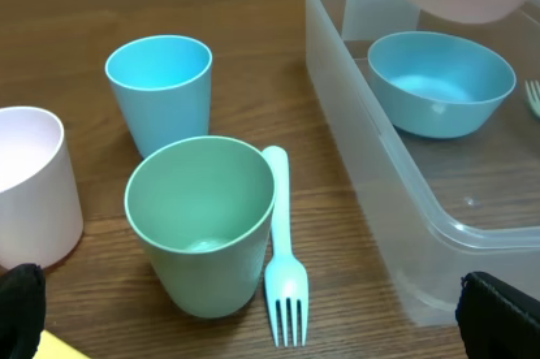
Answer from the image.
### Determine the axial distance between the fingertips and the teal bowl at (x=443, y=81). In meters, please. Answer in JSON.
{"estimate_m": 0.315}

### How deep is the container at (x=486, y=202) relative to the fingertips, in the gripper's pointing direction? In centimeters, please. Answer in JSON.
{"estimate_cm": 18.6}

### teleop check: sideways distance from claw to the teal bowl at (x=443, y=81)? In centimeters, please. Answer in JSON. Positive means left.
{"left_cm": -17.9}

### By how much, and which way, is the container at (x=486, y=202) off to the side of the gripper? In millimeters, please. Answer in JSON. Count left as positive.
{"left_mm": -169}

